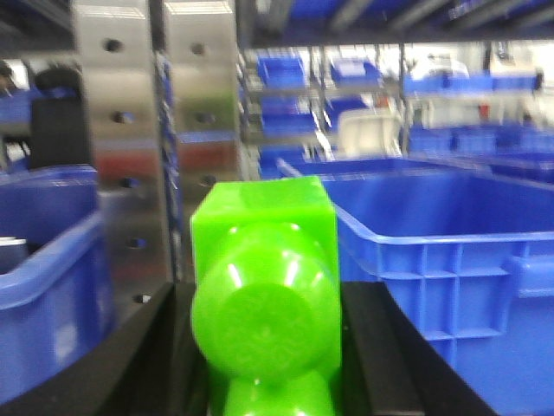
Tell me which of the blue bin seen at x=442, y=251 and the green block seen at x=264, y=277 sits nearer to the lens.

the green block

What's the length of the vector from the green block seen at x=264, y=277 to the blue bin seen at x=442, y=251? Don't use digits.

two hundred seventy-three millimetres

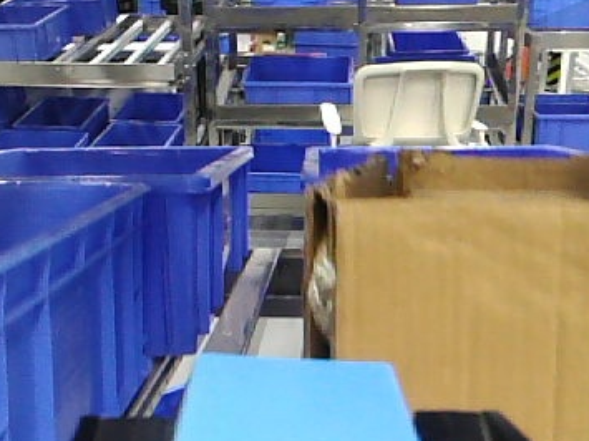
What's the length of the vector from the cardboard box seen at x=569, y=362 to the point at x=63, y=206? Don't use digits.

four hundred fifty-seven millimetres

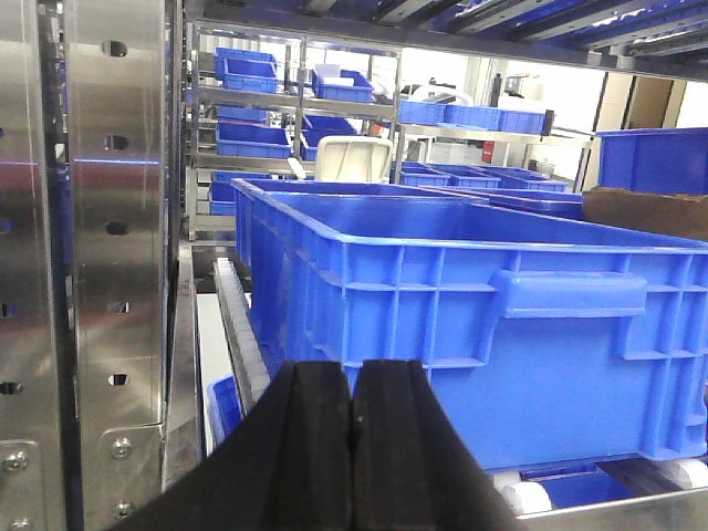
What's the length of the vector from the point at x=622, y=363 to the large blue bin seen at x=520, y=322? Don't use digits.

ninety-seven millimetres

